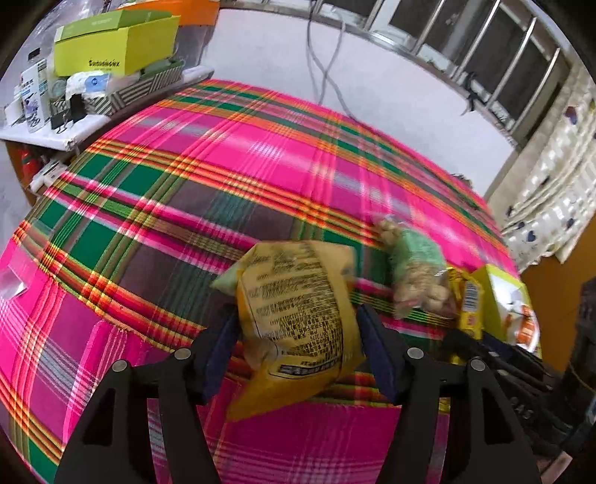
Work out which of the pink plaid tablecloth at (224, 168) and the yellow snack bag at (298, 309) is closer to the camera. Tell me briefly. It looks like the yellow snack bag is nearer.
how far is it pixel (407, 303) to the pink plaid tablecloth at (224, 168)
[centimetres] Tell me briefly. Straight line: 20.4 cm.
Checking: how far is pixel (400, 384) from my camera right now? [centimetres] Tell me briefly. Roughly 6.2 cm.
Which is further into the scene, pixel (481, 253) or pixel (407, 303)? Tell me briefly. Pixel (481, 253), it's more distant.
